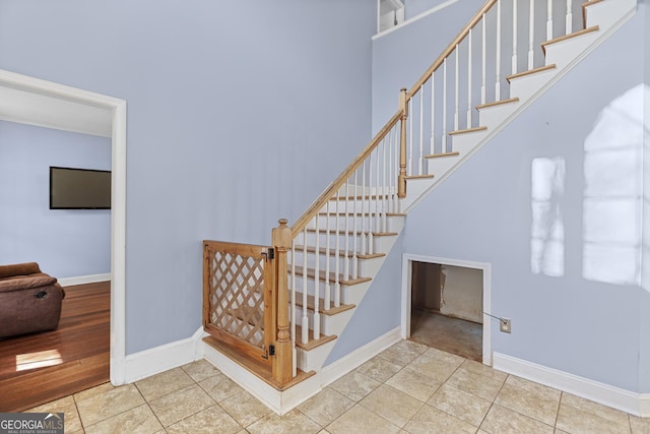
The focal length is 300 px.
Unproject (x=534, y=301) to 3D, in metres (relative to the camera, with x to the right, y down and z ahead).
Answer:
(1.62, 0.65, 2.31)

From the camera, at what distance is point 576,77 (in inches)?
84.7

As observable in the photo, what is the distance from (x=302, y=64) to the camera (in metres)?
3.46

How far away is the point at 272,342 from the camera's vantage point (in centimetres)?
196

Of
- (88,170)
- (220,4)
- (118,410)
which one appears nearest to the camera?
(118,410)

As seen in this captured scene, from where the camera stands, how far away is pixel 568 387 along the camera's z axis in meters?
2.14

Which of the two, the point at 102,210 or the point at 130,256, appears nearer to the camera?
the point at 130,256

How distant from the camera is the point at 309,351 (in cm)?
204

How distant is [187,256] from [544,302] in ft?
9.31

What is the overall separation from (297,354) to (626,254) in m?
2.28

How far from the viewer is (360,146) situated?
14.2 ft

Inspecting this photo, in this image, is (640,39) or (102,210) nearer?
(640,39)

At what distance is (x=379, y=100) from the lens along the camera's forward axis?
4.44m

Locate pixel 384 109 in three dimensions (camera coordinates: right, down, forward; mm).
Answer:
(868, -1573, 4379)

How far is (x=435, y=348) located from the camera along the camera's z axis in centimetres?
288

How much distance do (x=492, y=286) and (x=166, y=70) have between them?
3.18m

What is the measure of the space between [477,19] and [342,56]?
1.89 metres

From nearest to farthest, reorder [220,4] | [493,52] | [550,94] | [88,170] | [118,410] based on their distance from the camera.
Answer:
[118,410], [550,94], [220,4], [493,52], [88,170]

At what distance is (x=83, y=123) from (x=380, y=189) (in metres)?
4.61

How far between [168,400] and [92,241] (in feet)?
14.5

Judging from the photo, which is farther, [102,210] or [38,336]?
[102,210]

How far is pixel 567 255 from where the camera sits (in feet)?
7.11

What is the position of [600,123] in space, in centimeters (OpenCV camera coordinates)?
(189, -64, 205)
